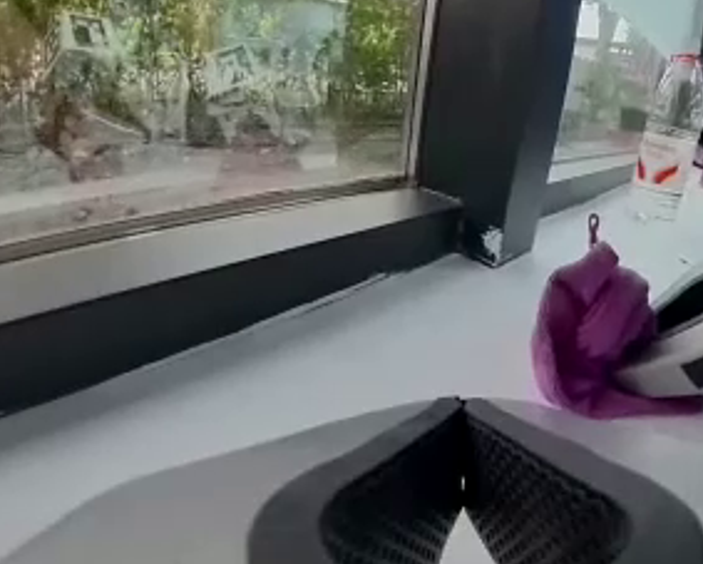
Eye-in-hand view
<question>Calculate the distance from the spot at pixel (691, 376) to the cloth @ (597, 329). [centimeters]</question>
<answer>5.8 cm</answer>
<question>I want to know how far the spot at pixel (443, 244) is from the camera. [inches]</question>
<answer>13.6 in</answer>
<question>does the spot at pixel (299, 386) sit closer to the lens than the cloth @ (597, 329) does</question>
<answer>no</answer>
